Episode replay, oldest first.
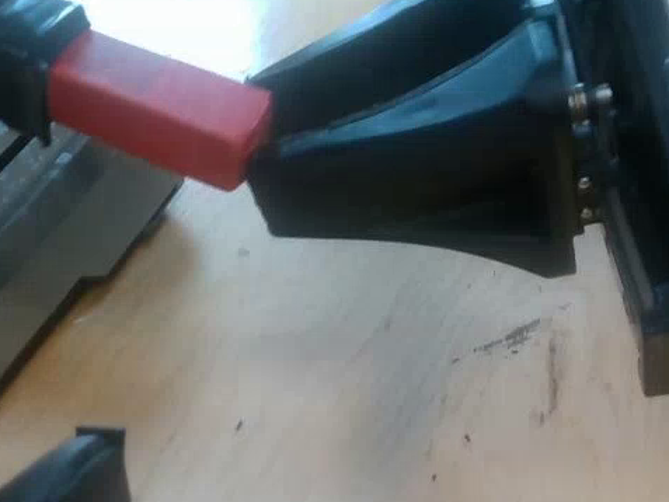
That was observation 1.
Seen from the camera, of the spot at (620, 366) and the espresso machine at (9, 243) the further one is the spot at (620, 366).
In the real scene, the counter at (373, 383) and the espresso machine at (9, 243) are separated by 139mm, point to point.
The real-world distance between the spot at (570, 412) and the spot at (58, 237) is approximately 201mm.
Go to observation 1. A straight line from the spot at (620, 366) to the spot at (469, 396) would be 69mm long.
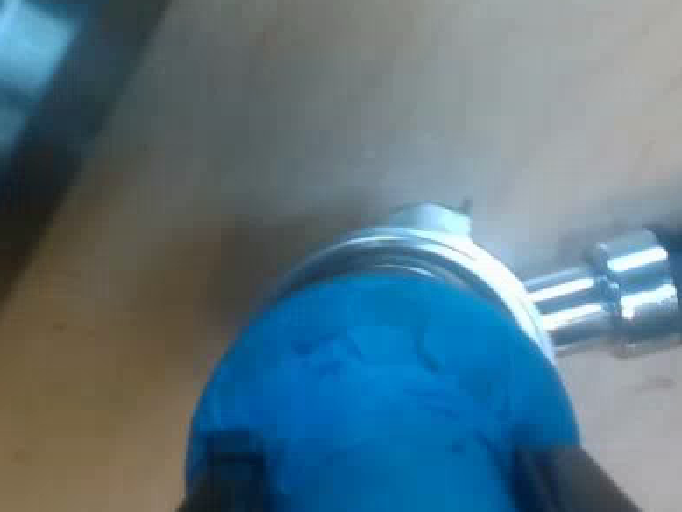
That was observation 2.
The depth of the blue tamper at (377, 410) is 113mm.
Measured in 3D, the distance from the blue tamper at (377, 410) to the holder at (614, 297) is 110mm.
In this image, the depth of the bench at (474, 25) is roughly 228mm.
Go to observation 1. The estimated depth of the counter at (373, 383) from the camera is 328mm.
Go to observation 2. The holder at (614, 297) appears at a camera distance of 211mm.
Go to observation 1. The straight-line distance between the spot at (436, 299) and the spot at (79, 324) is 144mm.
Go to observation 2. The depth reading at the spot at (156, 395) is 222mm.
